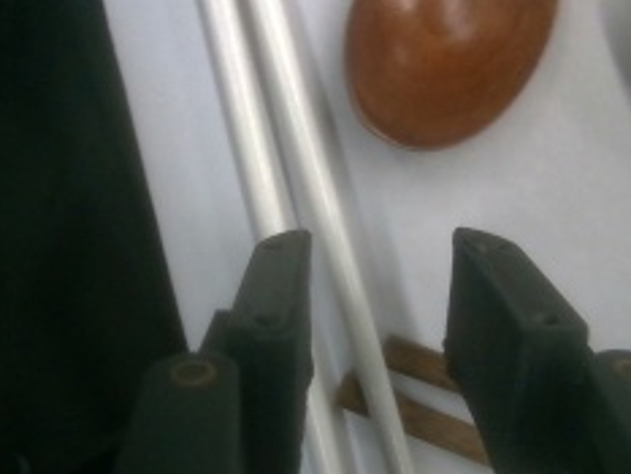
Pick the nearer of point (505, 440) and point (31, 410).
point (505, 440)
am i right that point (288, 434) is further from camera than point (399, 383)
no
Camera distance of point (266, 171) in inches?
5.2 in
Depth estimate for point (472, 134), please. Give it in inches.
4.6 in
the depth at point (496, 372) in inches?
3.0 in
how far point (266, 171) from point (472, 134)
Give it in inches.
1.8 in
